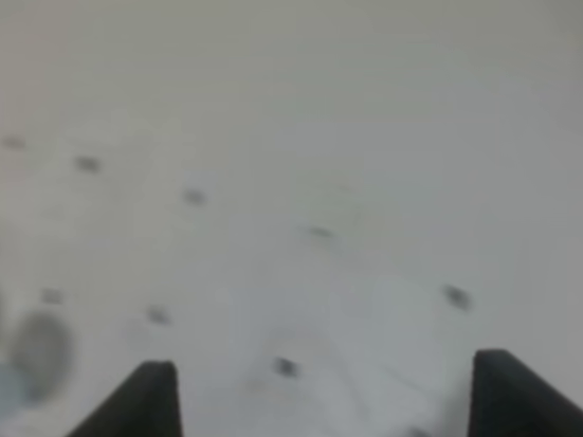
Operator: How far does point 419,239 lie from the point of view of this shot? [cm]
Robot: About 30 cm.
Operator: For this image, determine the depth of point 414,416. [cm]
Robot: 30 cm from the camera.
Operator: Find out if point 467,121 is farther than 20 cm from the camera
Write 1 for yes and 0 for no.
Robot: 1
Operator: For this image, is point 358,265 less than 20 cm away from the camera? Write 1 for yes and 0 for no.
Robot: 0
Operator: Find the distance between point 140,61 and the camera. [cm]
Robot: It's 40 cm away.
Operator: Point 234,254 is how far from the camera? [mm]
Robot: It's roughly 352 mm from the lens.
